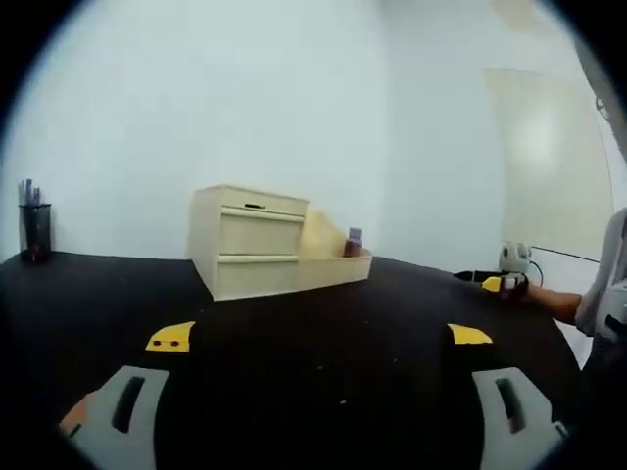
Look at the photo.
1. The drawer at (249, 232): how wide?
~0.058 m
